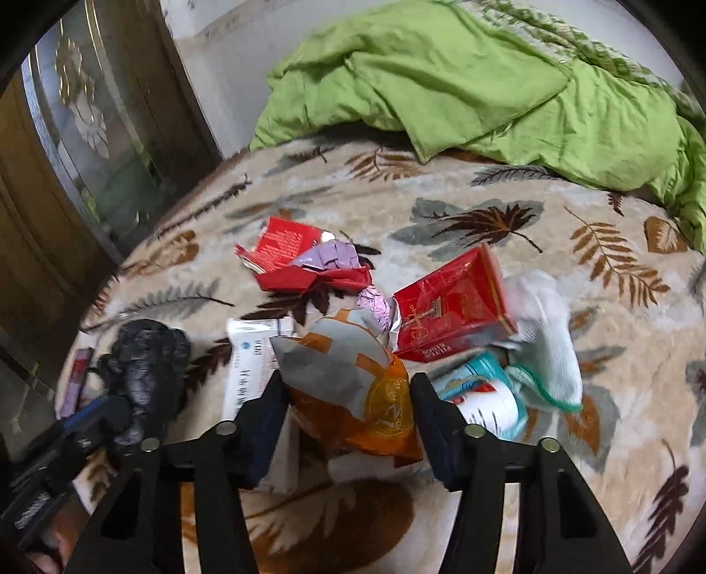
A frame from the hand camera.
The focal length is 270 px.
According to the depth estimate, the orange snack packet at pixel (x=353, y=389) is 97 millimetres from the camera.
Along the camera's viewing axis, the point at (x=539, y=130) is 292 millimetres out.
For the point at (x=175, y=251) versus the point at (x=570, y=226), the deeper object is the point at (x=175, y=251).
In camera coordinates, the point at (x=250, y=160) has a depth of 532 millimetres.
